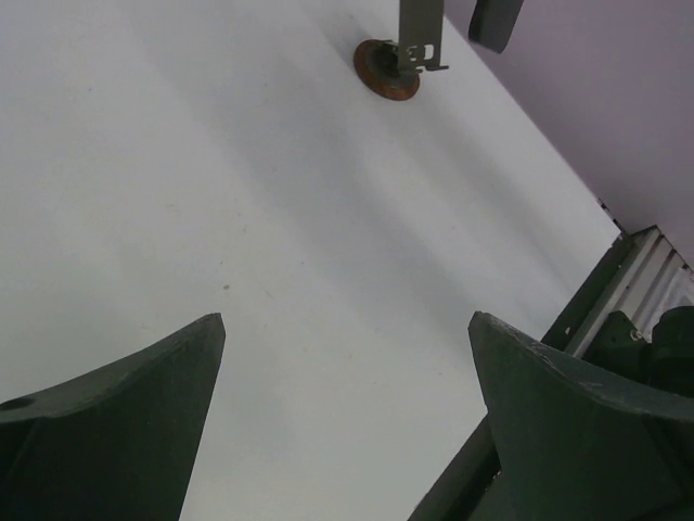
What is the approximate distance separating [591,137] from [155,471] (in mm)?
746

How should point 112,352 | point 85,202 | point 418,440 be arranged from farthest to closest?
point 418,440
point 85,202
point 112,352

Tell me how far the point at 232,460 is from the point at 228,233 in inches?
7.36

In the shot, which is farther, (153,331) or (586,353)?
(586,353)

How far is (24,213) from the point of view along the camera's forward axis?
1.045 ft

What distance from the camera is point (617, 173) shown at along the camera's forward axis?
2.170 feet

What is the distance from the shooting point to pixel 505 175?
56.6cm

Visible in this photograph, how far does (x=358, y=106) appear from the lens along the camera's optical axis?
50.1 centimetres

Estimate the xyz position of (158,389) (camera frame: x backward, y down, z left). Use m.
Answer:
(-0.099, 0.029, 0.045)

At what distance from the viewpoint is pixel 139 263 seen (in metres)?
0.34

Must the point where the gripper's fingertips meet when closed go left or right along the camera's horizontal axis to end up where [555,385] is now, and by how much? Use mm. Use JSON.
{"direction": "right", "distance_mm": 44}

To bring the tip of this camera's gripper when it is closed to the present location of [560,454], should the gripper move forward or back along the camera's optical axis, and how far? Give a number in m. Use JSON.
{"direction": "back", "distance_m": 0.063}

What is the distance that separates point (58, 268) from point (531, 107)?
696mm

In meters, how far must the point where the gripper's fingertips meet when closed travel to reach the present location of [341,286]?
0.26

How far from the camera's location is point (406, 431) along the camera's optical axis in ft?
1.25

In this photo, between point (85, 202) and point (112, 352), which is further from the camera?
point (85, 202)

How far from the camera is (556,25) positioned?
2.019ft

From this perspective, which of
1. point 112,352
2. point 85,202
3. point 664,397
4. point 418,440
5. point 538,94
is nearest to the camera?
point 664,397

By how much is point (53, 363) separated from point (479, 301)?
1.291 ft

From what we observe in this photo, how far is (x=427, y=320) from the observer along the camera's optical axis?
17.01 inches

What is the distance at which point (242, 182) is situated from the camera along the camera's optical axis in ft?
1.32

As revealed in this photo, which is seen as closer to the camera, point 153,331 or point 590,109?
point 153,331

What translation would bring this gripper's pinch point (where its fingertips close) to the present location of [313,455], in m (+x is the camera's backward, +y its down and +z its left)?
(-0.192, 0.137, 0.028)

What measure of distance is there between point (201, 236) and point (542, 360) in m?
0.33

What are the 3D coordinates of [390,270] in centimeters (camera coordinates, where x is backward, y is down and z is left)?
(-43.6, 0.7, -4.1)

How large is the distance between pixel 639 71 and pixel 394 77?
0.35 meters

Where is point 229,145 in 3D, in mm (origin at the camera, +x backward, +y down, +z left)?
(-412, -115, 118)
